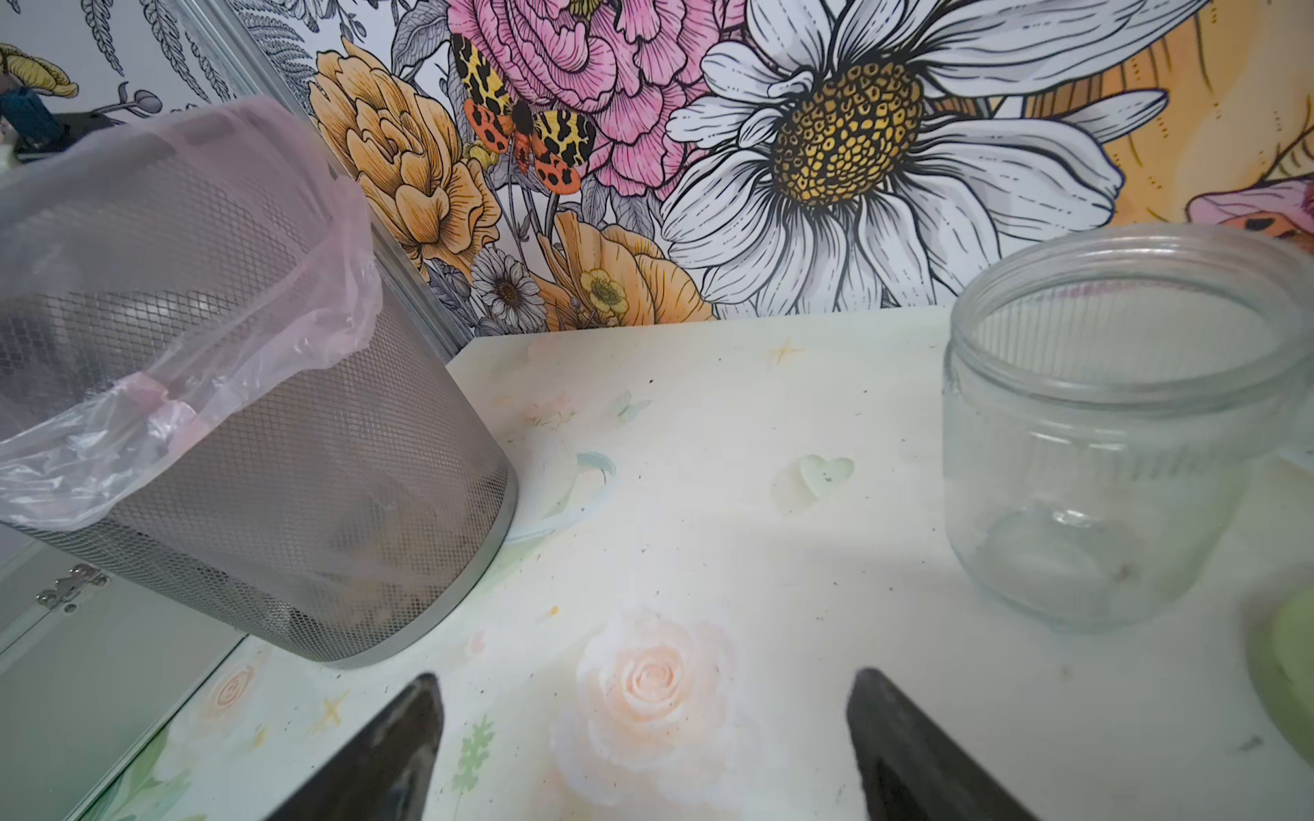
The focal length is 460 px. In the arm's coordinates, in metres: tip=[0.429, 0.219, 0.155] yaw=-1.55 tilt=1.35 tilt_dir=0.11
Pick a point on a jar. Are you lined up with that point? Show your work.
Jar: pixel (1088, 463)
Going straight down, the gripper lands: below the image
Error right in the image ≈ 0.116 m
Error up in the image ≈ 0.052 m
Image right, in the arm's axes = (cos(yaw), sin(yaw)) = (cos(-1.55), sin(-1.55)) = (0.021, -1.000)
Image up, in the arm's axes = (-sin(yaw), cos(yaw)) = (1.000, 0.021)
Move = error right · image right + error up · image up = 0.116 · (0.021, -1.000) + 0.052 · (1.000, 0.021) = (0.054, -0.115) m
Goal = tip + move = (0.429, 0.219) + (0.054, -0.115) = (0.483, 0.104) m
Distance to move = √(0.054² + (-0.115)²) = 0.127 m
Lined up (within 0.02 m)? 0.127 ≥ 0.02, so no
